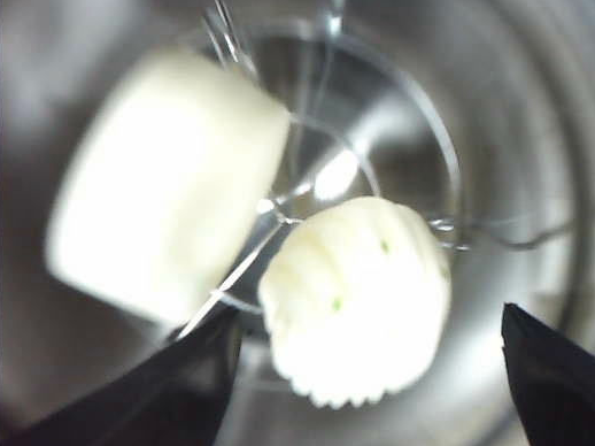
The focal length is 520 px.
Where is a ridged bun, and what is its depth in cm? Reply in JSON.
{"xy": [355, 298], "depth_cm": 12.9}
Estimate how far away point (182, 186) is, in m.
0.11
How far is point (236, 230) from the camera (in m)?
0.12
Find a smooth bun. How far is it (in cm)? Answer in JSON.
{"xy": [167, 182], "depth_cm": 11.3}
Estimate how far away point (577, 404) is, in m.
0.09
